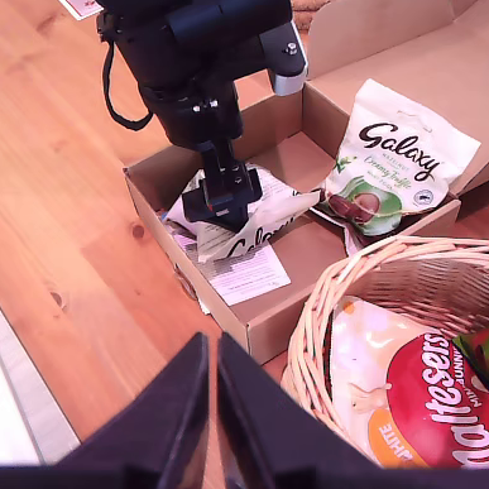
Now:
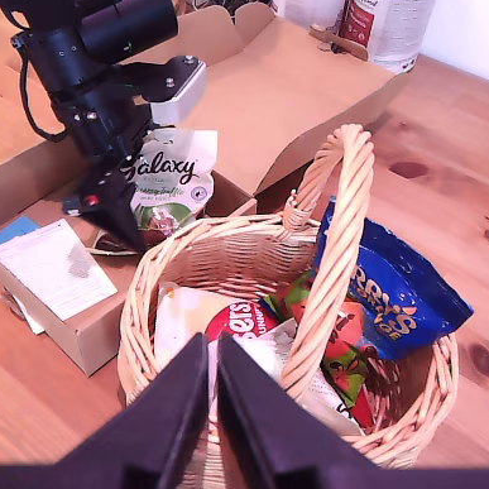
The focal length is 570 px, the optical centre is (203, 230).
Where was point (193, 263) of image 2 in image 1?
[376, 282]
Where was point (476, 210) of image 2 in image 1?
out of view
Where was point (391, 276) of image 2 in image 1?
out of view
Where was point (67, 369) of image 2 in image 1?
hidden
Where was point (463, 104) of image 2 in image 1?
out of view
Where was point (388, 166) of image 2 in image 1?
out of view
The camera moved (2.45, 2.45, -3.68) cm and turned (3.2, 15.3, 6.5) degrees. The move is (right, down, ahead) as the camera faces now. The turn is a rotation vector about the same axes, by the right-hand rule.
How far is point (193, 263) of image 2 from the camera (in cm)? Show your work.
In image 1: (376, 282)
Lens distortion: small
With the camera's turn undone = (376, 282) rotated by (-3.2, -15.3, -6.5) degrees = (226, 301)
Shift in y = 301 − 263 = 38 px
Pixels from centre = 301 − 230 = 71 px
Depth = (focal length × move down − pixels from centre × move ahead) / shift = (570 × 2.45 − 71 × (-3.68)) / 38 = (1396.5 − (-261.28)) / 38 = 1657.78 / 38 = 43.6 cm
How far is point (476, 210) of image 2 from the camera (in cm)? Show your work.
In image 1: out of view, so can't triangulate
Depth ≈ 60.6 cm
